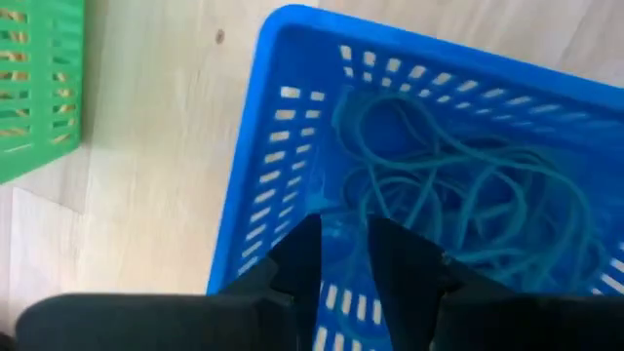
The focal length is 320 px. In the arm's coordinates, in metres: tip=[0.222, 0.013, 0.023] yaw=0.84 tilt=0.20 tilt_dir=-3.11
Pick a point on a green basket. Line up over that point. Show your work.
Green basket: at (42, 23)
Where the gripper would land: (347, 208)
Gap right in the image ≈ -0.120 m
Gap up in the image ≈ 0.077 m
Image right, in the arm's axes = (cos(yaw), sin(yaw)) = (cos(0.84), sin(0.84)) = (0.667, 0.745)
Image up, in the arm's axes = (-sin(yaw), cos(yaw)) = (-0.745, 0.667)
Move = gap right × image right + gap up × image up = -0.120 × (0.667, 0.745) + 0.077 × (-0.745, 0.667) = (-0.137, -0.038) m
New position = tip + move = (0.222, 0.013) + (-0.137, -0.038) = (0.085, -0.025) m
Length of the move = √((-0.137)² + (-0.038)²) = 0.142 m
Already lined up (within 0.02 m)? 0.142 ≥ 0.02, so no
